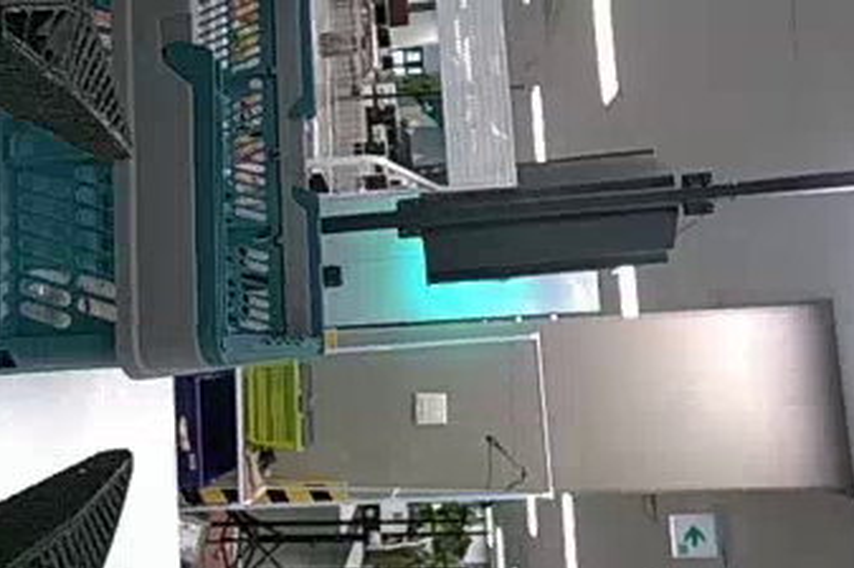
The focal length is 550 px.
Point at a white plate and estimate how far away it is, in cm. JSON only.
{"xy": [432, 409], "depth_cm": 226.0}
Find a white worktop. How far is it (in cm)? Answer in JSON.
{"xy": [1, 424], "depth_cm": 45.1}
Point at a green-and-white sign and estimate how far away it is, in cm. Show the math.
Position in the image: (695, 536)
Endpoints: (670, 536), (720, 536)
Apparent size = 720 − 670 = 50 px
Actual size ≈ 25.7 cm
Depth = focal length × actual size ÷ apparent size = 550 × 25.7 ÷ 50 = 282.7 cm
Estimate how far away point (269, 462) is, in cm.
215.9
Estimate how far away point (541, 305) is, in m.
2.254
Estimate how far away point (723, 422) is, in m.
2.099
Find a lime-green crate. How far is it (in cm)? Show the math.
Position in the image: (277, 406)
Endpoints: (245, 407), (301, 405)
Apparent size = √((301 − 245)² + (407 − 405)²) = 56 px
Actual size ≈ 21.2 cm
Depth = focal length × actual size ÷ apparent size = 550 × 21.2 ÷ 56 = 208.2 cm
